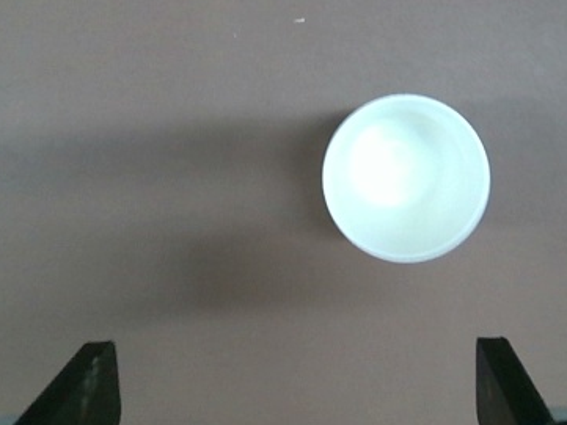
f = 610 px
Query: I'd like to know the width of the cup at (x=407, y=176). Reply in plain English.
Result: Something like 81 millimetres.
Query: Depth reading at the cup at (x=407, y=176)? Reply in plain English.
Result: 346 millimetres or so.
